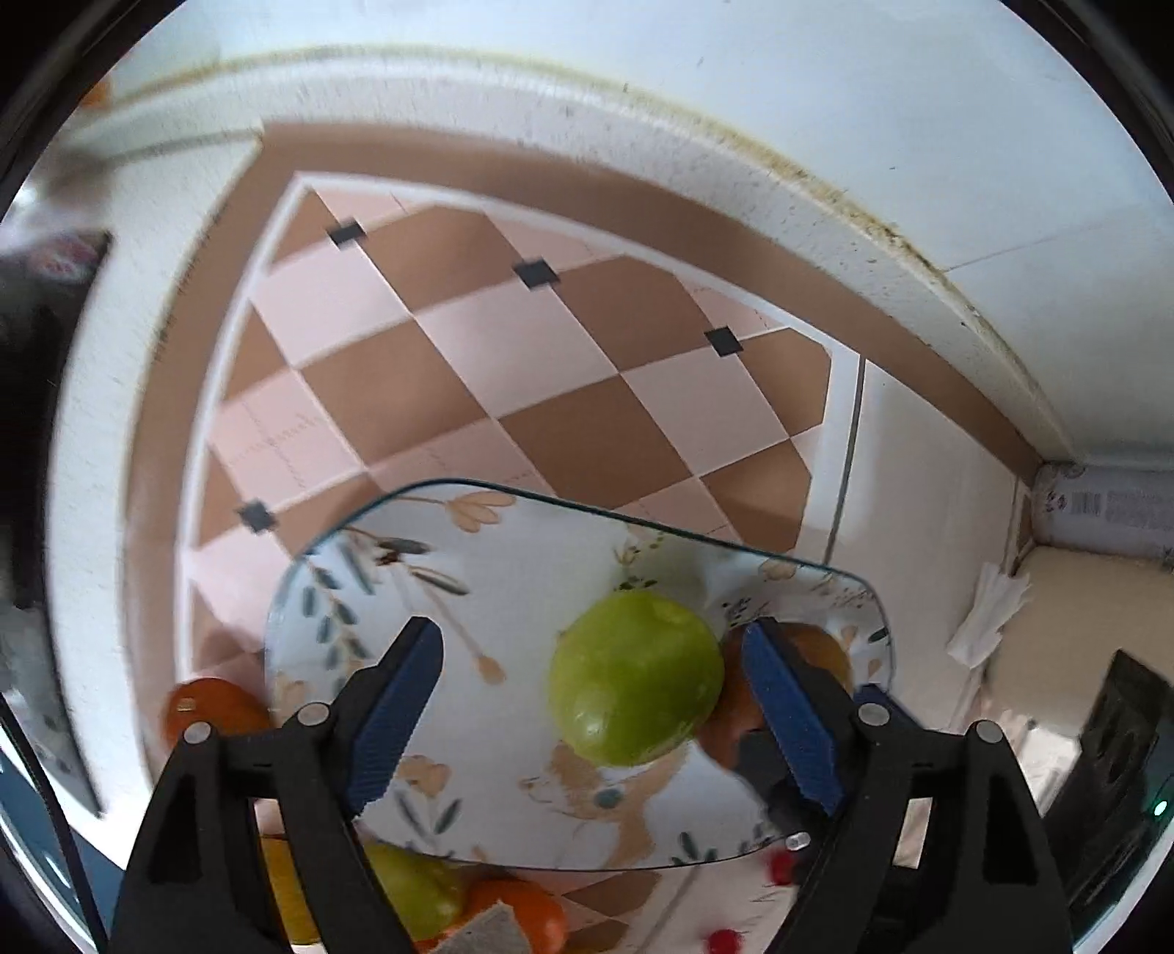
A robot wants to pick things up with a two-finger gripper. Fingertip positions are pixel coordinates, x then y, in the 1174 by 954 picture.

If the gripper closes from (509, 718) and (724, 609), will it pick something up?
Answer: Yes

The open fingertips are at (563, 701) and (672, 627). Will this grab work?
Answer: No

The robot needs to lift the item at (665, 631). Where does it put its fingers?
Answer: [[524, 728], [709, 595]]

